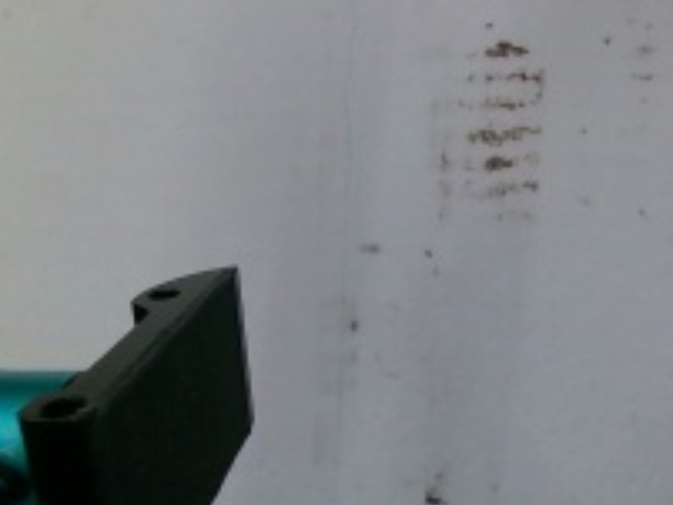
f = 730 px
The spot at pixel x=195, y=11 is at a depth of 321 mm.
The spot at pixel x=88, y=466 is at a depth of 72 mm.
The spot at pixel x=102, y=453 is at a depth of 72 mm.
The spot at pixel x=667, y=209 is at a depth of 267 mm.
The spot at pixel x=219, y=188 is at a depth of 315 mm.
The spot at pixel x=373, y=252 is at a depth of 297 mm.
